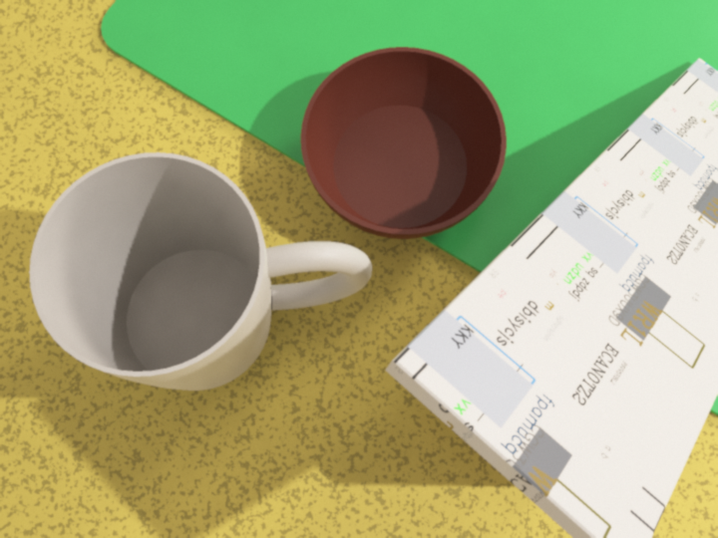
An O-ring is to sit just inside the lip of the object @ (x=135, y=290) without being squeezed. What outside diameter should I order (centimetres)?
7.1 cm
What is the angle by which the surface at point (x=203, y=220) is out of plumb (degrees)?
6 degrees
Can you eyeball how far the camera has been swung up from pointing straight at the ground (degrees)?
17 degrees
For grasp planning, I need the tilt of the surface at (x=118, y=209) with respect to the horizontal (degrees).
86 degrees
